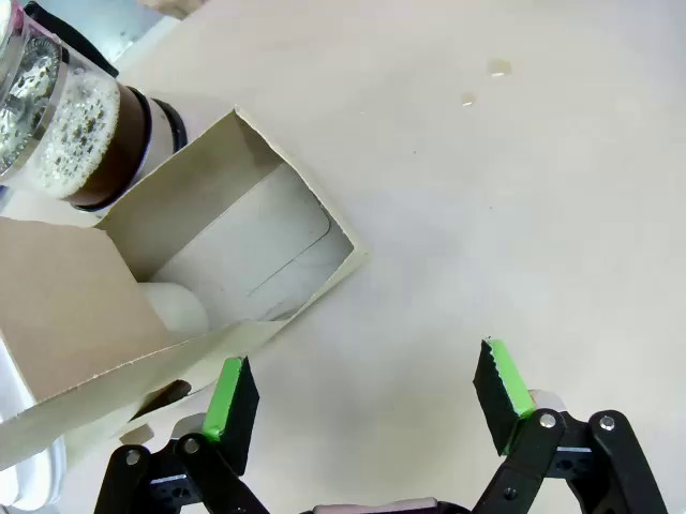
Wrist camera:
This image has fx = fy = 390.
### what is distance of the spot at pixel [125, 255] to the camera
The z-distance from the camera to the spot at pixel [125, 255] is 0.216 m.

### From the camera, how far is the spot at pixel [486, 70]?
The distance between the camera and the spot at pixel [486, 70] comes out to 0.235 m.

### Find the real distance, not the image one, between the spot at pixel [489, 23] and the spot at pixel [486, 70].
The vector from the spot at pixel [489, 23] to the spot at pixel [486, 70] has a length of 0.045 m.

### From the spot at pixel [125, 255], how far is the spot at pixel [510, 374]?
The spot at pixel [510, 374] lies at a distance from the spot at pixel [125, 255] of about 0.218 m.

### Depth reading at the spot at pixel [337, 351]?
Measured from the camera, the spot at pixel [337, 351] is 0.239 m away.

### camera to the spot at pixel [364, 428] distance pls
From the lens, the spot at pixel [364, 428] is about 0.233 m away.

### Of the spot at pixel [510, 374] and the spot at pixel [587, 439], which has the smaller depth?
Comparing how far the spot at pixel [510, 374] and the spot at pixel [587, 439] are from the camera, the nearer is the spot at pixel [587, 439].

